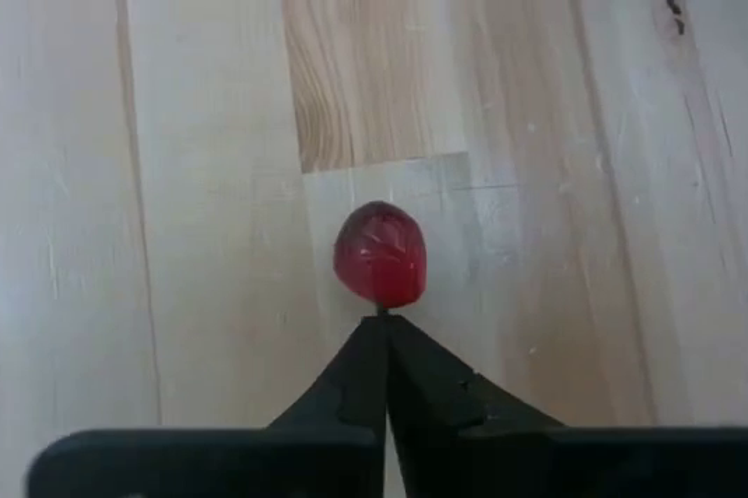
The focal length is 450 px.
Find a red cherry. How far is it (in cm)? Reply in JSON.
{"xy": [380, 244], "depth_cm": 9.8}
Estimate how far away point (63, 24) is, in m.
0.126
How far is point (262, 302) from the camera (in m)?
0.116
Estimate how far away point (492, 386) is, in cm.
7.0
